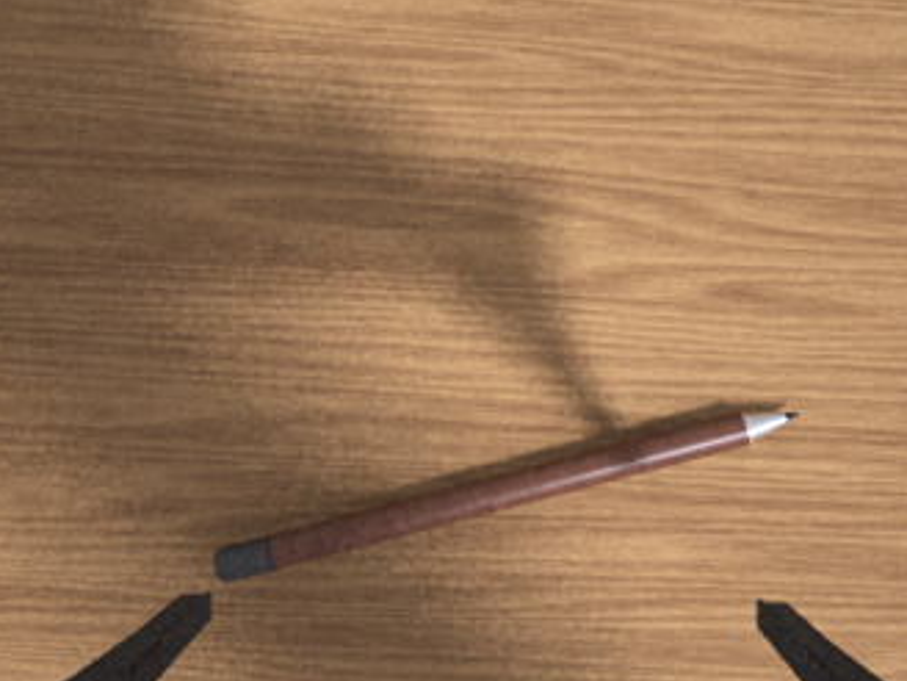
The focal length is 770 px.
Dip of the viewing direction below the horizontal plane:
84 deg
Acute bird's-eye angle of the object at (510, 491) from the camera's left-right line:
15 deg
